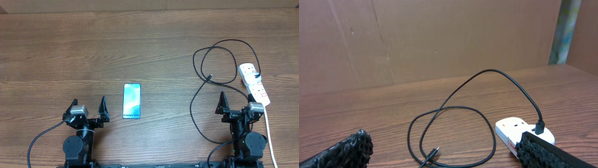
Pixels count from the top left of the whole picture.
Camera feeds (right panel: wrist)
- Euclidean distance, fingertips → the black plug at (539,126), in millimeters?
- About 206 mm from the black plug at (539,126).
